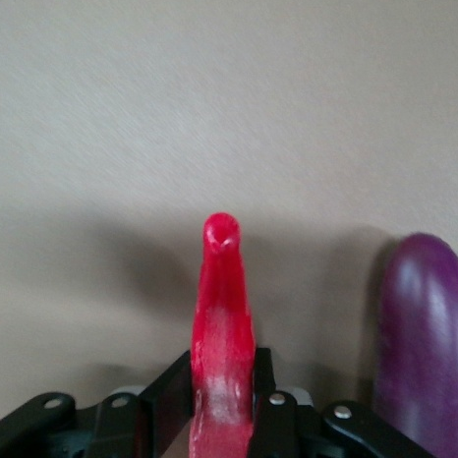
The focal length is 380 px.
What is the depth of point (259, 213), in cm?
15.6
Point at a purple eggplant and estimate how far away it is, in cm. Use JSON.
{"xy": [432, 372], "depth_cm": 13.4}
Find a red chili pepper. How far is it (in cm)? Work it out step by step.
Position in the image: (222, 337)
Edge pixels: (193, 335), (254, 336)
Size in the image = √((254 - 193)² + (336 - 335)²) = 61 px
Real size ≈ 2.1 cm
Distance from the camera = focal length · real size / size in the image = 380 · 2.1 / 61 = 13.1 cm
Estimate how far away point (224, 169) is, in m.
0.153
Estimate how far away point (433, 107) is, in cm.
16.2
